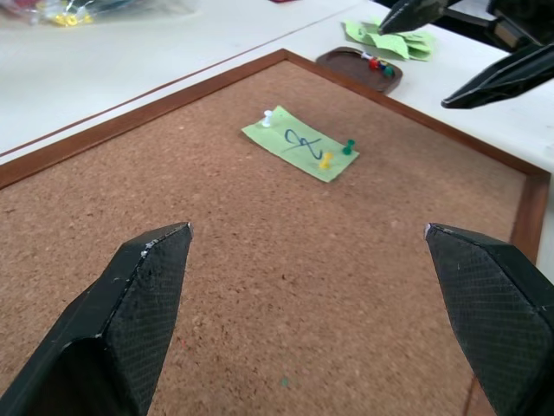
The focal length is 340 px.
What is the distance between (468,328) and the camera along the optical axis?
0.080m

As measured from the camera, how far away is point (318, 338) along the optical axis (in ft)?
0.543

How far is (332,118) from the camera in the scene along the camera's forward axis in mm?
308

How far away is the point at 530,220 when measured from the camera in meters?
0.257

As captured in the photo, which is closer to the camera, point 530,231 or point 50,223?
point 50,223

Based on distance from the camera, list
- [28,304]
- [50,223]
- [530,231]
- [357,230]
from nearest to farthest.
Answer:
[28,304] → [50,223] → [357,230] → [530,231]

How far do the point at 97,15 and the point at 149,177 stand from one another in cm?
28.0

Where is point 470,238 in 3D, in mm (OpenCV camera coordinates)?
(47, 7, 82)

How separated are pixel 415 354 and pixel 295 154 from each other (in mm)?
156

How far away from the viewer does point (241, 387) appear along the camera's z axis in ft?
0.475

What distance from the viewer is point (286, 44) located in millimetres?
440

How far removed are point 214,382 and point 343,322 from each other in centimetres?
6.8

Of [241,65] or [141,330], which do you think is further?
[241,65]

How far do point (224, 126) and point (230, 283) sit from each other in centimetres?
14.4

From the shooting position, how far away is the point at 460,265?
8.5cm

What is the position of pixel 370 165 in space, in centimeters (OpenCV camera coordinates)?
(7.3, -3.4, 26.7)

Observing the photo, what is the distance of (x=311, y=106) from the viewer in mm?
317
